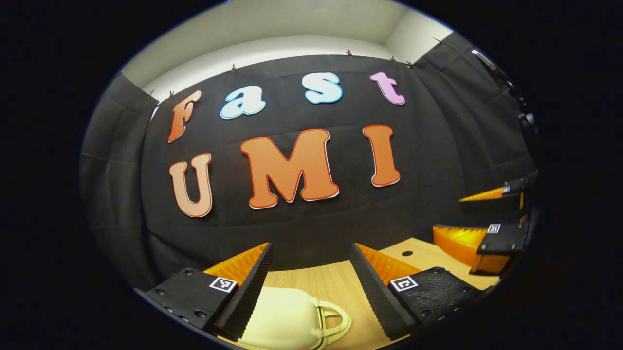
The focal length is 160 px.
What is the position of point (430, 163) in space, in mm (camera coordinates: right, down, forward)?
(636, -81, 637)

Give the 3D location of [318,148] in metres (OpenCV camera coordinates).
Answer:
(0.028, -0.130, 0.618)

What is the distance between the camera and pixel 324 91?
2.211ft

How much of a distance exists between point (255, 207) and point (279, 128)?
39.6 cm

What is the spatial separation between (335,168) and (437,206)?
65.2 centimetres

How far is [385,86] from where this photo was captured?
686 millimetres

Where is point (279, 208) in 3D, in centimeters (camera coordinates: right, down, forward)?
(-12.9, 15.0, 60.9)

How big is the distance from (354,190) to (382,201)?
15.5 centimetres

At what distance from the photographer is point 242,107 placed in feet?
2.134

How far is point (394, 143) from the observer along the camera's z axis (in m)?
0.652

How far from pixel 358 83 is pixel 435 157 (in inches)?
24.57

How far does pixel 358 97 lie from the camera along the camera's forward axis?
663 millimetres

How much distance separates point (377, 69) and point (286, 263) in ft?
4.515

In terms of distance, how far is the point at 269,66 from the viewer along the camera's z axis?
0.688m

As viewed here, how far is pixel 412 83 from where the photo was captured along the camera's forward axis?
0.664 metres

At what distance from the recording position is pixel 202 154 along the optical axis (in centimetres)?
59.4

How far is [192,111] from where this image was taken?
636 mm

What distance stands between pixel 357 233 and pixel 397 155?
17.85 inches
